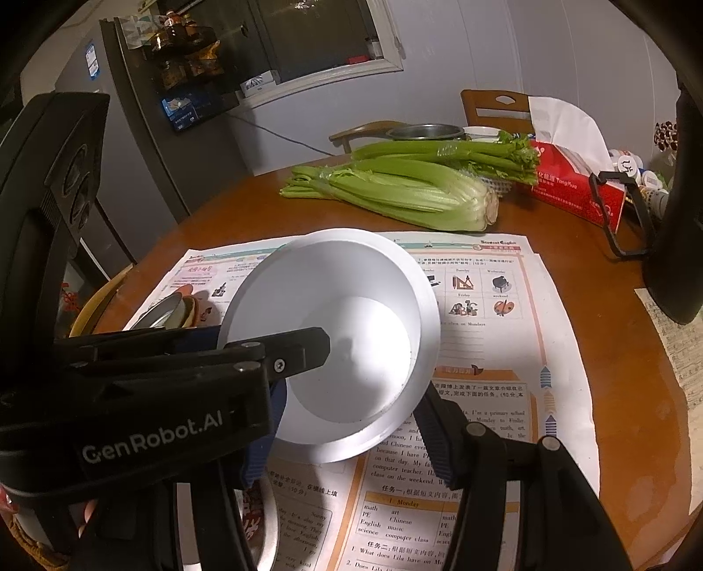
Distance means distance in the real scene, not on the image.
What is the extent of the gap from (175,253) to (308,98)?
1081 millimetres

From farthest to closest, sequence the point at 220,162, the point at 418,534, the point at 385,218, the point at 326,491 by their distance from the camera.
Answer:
the point at 220,162, the point at 385,218, the point at 326,491, the point at 418,534

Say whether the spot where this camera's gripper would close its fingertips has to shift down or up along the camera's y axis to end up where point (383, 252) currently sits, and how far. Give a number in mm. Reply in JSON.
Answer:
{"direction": "up", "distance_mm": 61}

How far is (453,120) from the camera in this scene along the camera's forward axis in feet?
3.316

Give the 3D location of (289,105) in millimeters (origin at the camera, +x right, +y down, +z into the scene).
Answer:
(-298, -1016, 1053)

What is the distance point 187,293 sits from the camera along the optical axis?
0.290 meters

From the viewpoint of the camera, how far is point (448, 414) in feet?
0.270

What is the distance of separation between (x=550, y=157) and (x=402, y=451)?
16.01 inches

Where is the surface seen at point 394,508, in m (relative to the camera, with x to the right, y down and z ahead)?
(0.027, 0.118, 0.124)

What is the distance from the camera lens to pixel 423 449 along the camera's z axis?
14.5 cm

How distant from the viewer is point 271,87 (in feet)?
3.198

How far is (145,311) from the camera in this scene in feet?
1.135

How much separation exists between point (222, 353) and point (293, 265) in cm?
7.9

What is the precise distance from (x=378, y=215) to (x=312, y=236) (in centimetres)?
24.5

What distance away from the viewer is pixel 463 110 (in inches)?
37.94

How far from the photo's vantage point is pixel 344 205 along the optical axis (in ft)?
1.317

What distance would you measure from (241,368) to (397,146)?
18.28 inches

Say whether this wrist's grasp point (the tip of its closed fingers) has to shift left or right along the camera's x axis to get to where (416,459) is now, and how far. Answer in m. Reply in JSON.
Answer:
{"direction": "right", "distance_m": 0.040}

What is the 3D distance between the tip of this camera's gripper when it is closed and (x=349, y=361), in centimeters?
2.1

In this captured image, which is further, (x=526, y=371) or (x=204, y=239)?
(x=204, y=239)

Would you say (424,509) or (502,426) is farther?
(502,426)

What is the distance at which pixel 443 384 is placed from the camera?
0.569 feet

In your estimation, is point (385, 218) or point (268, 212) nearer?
point (385, 218)

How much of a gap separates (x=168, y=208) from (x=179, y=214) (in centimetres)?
6.2

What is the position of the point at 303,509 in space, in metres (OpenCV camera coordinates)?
(-0.029, 0.128, 0.134)

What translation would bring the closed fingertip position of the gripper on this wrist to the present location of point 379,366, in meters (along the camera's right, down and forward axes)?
(0.015, -0.005, 0.012)

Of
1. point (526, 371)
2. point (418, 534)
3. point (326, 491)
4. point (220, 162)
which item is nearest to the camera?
point (418, 534)
